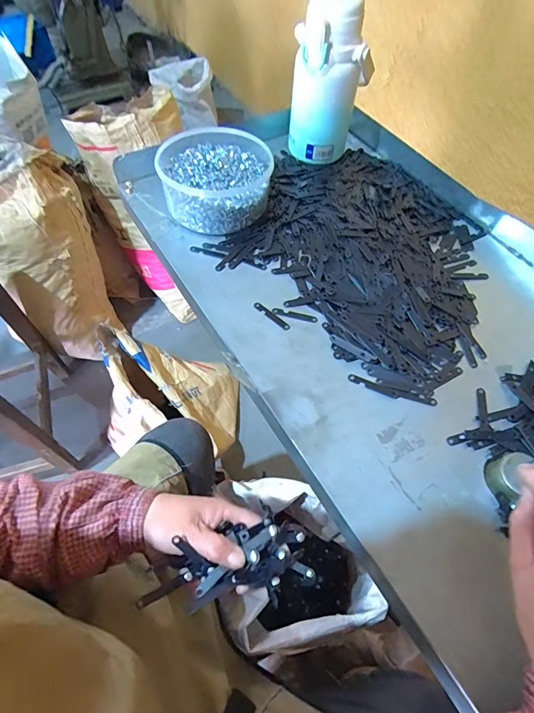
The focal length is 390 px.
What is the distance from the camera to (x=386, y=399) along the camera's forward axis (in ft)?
1.310

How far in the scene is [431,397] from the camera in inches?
15.76

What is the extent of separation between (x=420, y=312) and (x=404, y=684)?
1.473 feet

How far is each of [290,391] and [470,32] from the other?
4.457ft

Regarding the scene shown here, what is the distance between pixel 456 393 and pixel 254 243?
0.303 m

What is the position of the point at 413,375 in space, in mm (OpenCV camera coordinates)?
(152, 20, 410)

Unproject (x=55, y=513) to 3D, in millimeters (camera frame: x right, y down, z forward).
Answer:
(-188, 140, 349)

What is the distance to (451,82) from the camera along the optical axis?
1.272 metres

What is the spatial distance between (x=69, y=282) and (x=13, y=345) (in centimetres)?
36.6

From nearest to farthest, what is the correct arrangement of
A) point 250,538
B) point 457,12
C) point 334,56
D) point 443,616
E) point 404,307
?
point 443,616
point 250,538
point 404,307
point 334,56
point 457,12

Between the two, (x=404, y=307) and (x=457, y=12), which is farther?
(x=457, y=12)

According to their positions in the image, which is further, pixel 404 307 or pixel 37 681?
pixel 404 307

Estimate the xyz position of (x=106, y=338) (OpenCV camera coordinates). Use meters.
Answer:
(-0.446, -0.051, 1.095)

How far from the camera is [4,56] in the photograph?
1125mm

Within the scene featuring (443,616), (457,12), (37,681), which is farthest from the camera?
(457,12)

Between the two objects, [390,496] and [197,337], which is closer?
[390,496]

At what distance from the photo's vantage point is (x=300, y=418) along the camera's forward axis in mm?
383

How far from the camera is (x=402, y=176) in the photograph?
0.603m

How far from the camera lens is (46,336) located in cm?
121.0

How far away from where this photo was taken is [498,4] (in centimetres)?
106.5

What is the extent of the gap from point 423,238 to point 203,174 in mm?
302

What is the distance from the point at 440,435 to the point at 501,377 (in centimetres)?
10.5

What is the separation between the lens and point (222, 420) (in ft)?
3.986
